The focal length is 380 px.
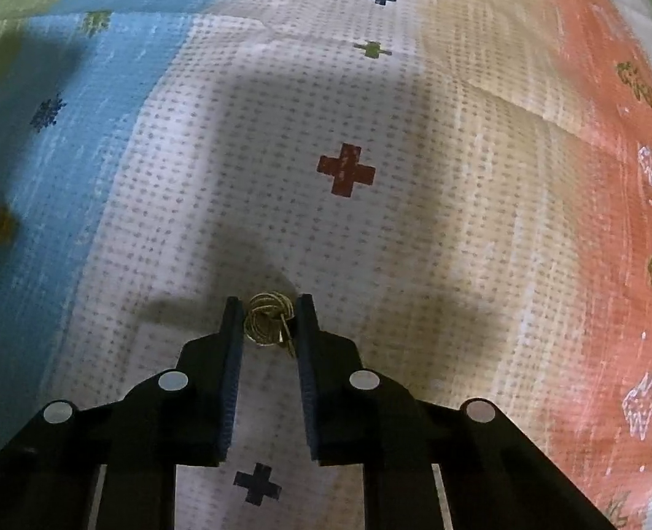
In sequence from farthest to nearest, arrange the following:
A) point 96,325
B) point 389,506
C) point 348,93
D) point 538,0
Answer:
point 538,0
point 348,93
point 96,325
point 389,506

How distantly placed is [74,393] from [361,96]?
0.159m

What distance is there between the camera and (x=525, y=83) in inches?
6.01

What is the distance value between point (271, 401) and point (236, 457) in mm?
24

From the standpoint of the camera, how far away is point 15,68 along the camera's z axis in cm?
13.2

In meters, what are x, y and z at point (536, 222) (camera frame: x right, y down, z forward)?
(0.087, -0.015, 0.138)

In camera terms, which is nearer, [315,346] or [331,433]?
[331,433]

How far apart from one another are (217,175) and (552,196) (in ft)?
0.455

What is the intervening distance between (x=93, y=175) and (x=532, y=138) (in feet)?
0.618

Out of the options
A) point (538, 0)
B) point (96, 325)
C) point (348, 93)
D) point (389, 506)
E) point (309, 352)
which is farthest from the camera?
point (538, 0)

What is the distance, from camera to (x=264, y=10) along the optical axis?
149mm

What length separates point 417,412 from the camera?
0.074 meters

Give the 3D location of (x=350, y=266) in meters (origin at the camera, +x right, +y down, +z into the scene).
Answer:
(0.008, 0.000, 0.127)

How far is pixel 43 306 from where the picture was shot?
0.116 metres

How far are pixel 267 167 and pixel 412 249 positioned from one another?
0.059 m

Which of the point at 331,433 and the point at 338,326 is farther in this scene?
the point at 338,326

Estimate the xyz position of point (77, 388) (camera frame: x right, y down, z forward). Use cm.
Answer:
(-8.8, 4.8, 11.1)

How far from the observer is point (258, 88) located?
136 mm

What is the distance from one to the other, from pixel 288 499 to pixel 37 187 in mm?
157

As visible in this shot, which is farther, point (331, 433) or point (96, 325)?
point (96, 325)

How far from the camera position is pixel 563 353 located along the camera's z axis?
131mm

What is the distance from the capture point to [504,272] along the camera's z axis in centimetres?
13.3

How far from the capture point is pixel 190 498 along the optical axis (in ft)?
0.351
